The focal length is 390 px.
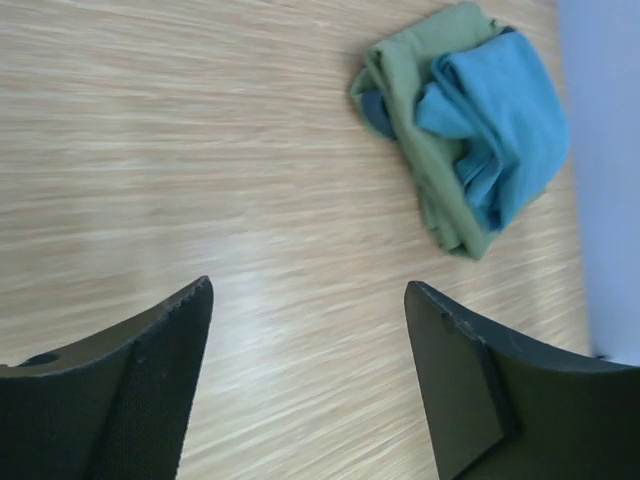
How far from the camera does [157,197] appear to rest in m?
0.25

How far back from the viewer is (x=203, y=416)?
0.860 ft

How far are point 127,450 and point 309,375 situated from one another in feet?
0.78

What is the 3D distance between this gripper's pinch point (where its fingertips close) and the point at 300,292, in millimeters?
161

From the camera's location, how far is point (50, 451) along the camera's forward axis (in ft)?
0.20

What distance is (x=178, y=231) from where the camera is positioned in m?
0.26

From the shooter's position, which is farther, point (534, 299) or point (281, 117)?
point (534, 299)

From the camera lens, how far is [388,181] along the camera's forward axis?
1.200ft

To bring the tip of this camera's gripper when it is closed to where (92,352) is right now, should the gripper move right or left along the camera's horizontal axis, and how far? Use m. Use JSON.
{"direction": "left", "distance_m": 0.045}

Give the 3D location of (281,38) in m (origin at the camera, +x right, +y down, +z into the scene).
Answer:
(-0.031, -0.161, 0.309)

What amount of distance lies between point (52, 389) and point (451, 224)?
1.148 feet

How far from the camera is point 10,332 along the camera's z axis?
0.683 feet

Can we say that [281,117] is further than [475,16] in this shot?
No

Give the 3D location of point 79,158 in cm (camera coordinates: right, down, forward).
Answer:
(-14.3, -4.9, 23.0)

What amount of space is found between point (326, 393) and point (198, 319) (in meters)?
0.21

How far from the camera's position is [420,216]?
1.268 ft

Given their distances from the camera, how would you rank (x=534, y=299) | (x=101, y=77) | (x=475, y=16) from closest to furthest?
(x=101, y=77), (x=475, y=16), (x=534, y=299)

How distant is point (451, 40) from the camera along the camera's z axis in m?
0.38

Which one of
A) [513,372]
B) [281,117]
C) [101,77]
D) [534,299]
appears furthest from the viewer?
[534,299]

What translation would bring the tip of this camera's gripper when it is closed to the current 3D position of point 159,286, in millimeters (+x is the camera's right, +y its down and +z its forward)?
(-100, 10, 102)

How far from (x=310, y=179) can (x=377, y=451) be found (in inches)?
9.62

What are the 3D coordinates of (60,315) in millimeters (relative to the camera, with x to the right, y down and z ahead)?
(-148, 42, 221)

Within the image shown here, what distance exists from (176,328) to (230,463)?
0.20 m

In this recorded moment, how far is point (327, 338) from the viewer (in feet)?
1.05

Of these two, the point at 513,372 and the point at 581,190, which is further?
the point at 581,190

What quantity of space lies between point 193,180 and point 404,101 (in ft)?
0.60

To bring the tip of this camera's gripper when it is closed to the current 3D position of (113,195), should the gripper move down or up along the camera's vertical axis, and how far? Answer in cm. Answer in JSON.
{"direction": "up", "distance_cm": 4.7}
